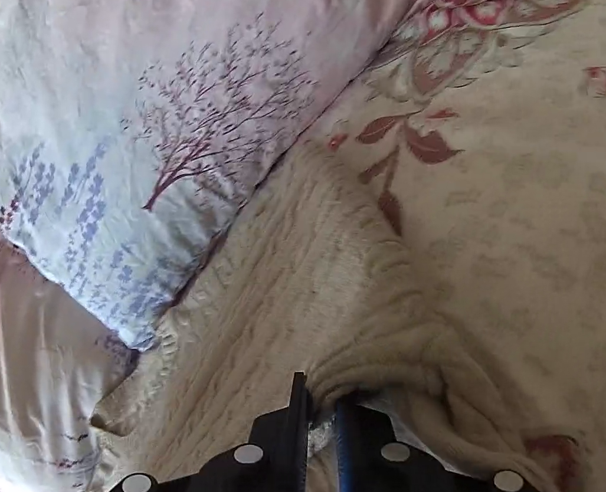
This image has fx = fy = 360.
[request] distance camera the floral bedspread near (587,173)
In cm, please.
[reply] 8.8
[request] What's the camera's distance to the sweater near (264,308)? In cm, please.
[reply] 17.0
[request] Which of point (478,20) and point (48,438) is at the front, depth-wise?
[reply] point (478,20)
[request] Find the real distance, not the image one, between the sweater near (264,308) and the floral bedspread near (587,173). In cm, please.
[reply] 14.6
